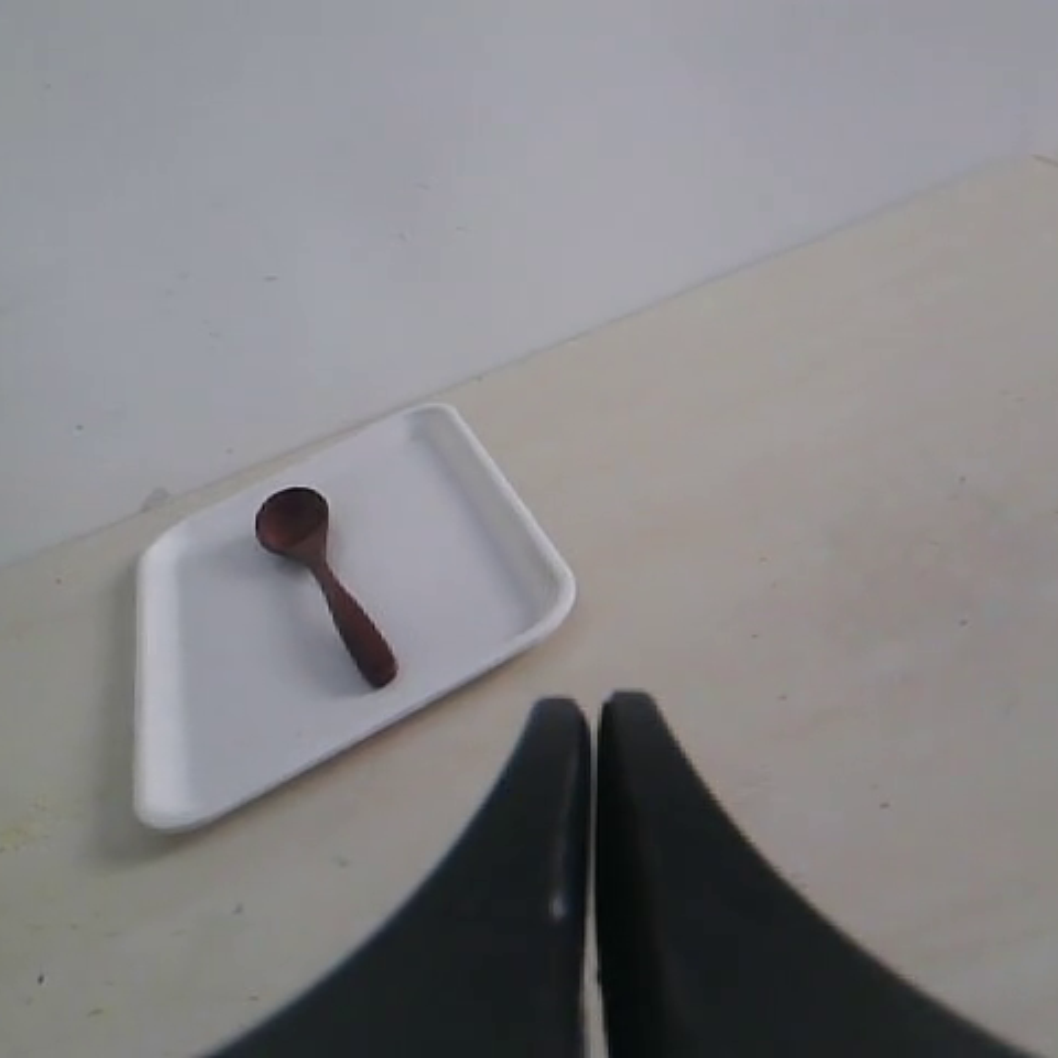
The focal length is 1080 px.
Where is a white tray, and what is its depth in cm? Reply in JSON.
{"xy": [252, 693], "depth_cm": 48.7}
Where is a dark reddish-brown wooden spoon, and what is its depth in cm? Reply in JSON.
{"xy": [292, 523], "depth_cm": 59.1}
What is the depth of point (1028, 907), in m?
0.293
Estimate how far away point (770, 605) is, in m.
0.423
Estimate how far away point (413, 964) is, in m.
0.069
